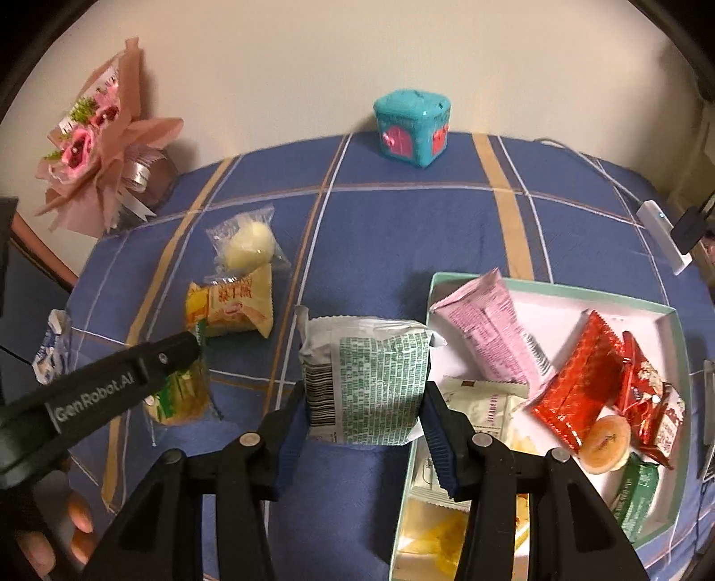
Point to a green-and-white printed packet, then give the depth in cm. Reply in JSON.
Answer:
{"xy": [364, 379], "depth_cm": 10.1}

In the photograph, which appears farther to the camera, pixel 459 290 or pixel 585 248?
pixel 585 248

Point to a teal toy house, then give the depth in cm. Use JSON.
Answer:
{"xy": [413, 127], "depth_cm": 25.3}

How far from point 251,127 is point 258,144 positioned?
3.6 centimetres

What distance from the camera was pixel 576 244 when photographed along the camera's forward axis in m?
0.22

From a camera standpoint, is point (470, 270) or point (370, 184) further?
point (370, 184)

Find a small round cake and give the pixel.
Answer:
[603,443]

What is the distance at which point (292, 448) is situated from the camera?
0.08m

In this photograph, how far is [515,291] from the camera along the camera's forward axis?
0.20 m

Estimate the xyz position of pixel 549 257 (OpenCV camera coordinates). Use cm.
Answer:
(18.4, -5.6, 22.1)

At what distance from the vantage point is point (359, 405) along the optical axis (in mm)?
106

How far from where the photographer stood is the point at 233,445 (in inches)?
2.69

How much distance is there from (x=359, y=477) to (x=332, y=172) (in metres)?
0.34

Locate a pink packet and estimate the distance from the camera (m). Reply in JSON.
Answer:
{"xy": [489, 333], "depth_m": 0.157}

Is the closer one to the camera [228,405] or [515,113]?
[228,405]

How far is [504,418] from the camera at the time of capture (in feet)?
0.46

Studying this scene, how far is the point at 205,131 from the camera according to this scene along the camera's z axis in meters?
0.36

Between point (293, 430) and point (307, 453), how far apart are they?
11.9 centimetres

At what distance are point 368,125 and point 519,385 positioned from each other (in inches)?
16.06

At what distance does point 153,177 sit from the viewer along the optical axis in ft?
1.14

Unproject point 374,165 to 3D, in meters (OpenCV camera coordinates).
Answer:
(0.016, -0.192, 0.316)
